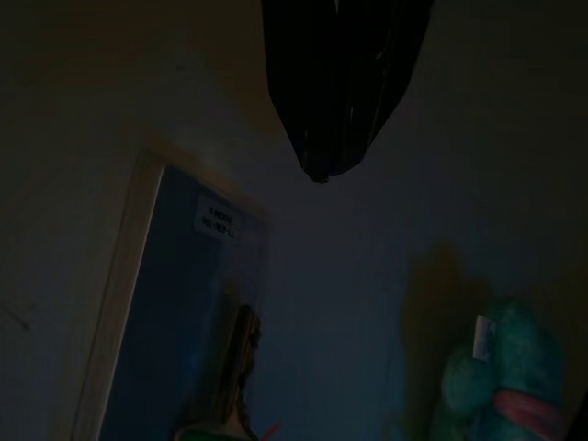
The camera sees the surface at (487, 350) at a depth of 0.17 metres.
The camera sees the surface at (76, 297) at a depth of 0.11 metres.
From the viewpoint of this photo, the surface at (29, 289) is 0.10 metres away.
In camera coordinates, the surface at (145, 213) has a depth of 0.12 metres.
